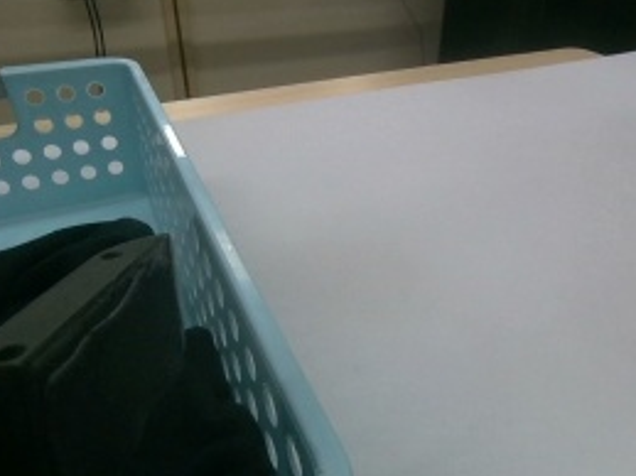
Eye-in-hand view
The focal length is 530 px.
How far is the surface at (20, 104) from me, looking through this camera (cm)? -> 29.0 centimetres
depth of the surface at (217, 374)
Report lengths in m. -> 0.173 metres
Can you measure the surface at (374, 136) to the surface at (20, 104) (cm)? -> 23.6 centimetres
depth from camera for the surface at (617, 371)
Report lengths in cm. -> 21.8 centimetres
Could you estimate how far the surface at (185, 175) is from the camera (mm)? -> 189 millimetres
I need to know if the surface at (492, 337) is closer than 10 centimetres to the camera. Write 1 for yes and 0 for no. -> 0
